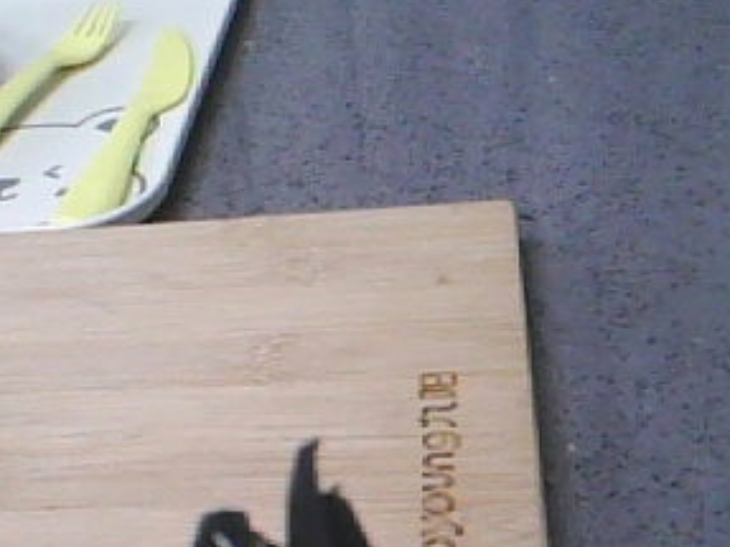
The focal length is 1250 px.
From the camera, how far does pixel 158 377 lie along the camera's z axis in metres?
0.344

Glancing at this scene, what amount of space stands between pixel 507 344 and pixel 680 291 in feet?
0.229

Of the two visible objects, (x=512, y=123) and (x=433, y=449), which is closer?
(x=433, y=449)

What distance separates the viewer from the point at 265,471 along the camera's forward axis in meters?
0.311

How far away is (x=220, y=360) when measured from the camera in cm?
34.8

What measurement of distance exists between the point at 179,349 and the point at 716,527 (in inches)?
5.84

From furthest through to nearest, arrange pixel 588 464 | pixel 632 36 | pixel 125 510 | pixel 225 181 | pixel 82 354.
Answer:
pixel 632 36, pixel 225 181, pixel 82 354, pixel 588 464, pixel 125 510

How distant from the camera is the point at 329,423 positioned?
323 mm

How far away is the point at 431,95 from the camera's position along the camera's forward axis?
505 mm

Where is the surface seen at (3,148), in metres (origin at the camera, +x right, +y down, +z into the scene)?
(-0.146, -0.050, 0.495)

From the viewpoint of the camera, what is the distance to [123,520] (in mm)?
301

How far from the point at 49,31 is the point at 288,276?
0.273 metres

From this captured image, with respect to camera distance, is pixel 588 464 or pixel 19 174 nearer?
pixel 588 464

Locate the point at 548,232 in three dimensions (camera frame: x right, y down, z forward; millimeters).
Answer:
(59, -13, 415)

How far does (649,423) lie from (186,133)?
23.4cm

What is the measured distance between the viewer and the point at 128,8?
601 mm

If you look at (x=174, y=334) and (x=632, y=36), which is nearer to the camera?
(x=174, y=334)

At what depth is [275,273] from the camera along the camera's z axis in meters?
0.380

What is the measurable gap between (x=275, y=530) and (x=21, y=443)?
0.779 feet

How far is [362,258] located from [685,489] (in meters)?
0.117

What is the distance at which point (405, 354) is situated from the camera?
0.343m

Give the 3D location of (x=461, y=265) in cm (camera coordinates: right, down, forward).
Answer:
(2.8, -0.2, 37.5)

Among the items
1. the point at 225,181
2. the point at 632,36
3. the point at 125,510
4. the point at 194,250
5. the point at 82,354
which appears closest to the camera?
the point at 125,510
